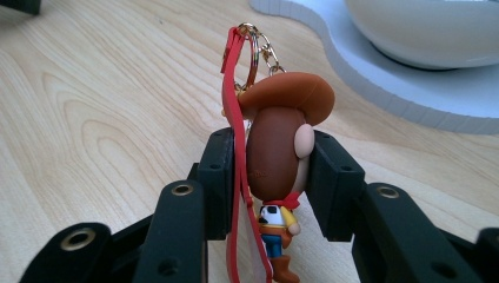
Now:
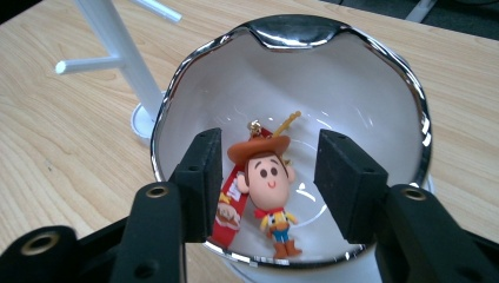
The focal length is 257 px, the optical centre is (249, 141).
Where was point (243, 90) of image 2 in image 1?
out of view
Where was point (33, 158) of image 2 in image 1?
[142, 14]
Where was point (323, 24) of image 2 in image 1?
out of view
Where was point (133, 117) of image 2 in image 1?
out of view
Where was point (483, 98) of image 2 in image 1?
out of view
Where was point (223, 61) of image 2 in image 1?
out of view
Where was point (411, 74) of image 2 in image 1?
out of view
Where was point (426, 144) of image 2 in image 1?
out of view
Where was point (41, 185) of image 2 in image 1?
[154, 32]
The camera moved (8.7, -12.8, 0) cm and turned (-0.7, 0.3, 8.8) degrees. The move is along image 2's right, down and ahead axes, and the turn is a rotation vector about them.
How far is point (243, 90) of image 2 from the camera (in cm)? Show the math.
Match in image 1: out of view, so can't triangulate
Estimated depth ≈ 17.7 cm
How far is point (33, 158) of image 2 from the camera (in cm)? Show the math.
Match in image 1: (142, 14)
Lens distortion: small
Corrected for the turn = (142, 14) rotated by (0.7, -0.3, -8.8) degrees = (121, 28)
Disparity in y = 28 - 158 = -130 px
Pixels from centre = 28 - 141 = -113 px
Depth = (focal length * move down - pixels from centre * move ahead) / disparity = (257 * (-12.8) - (-113) * 0) / (-130) = (-3289.6 - 0) / (-130) = -3289.6 / (-130) = 25.3 cm
